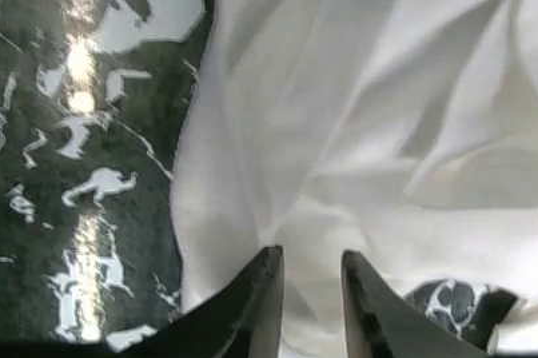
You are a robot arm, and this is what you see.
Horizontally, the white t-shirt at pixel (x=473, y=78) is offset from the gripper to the right.
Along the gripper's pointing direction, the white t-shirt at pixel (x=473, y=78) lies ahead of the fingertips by 3.1 cm.
